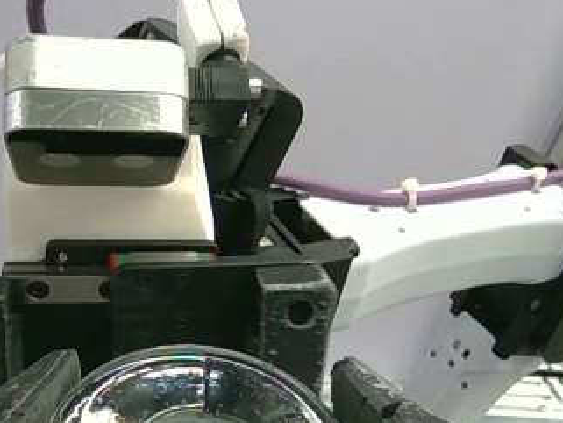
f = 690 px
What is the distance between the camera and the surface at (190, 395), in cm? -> I'd say 12.9 cm.
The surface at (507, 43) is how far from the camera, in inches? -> Close to 29.4 in.
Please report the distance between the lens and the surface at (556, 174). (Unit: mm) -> I'd say 443 mm.
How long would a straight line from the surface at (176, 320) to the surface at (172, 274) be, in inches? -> I get 0.6 in.
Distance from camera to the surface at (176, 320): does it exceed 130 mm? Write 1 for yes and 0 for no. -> 1
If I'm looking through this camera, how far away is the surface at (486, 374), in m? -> Roughly 0.495 m from the viewpoint.
